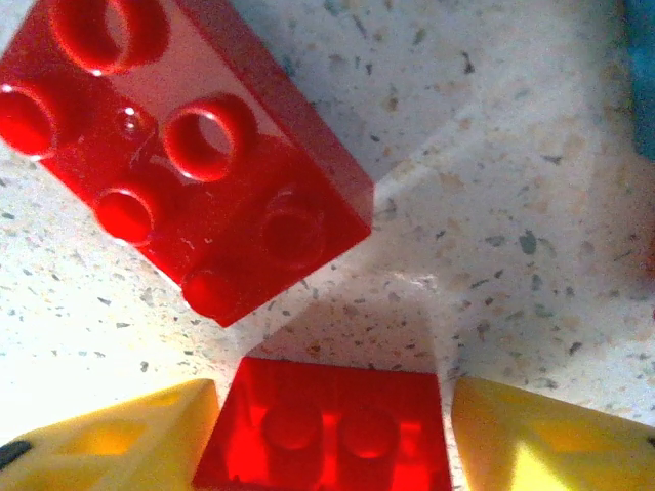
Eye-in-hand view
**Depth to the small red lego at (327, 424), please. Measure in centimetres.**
8.2 centimetres

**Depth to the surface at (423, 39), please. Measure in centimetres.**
6.0 centimetres

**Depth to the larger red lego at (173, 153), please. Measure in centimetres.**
4.9 centimetres

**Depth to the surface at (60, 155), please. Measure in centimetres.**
5.5 centimetres

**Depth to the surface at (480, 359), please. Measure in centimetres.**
9.0 centimetres

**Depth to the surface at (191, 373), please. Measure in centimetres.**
10.5 centimetres

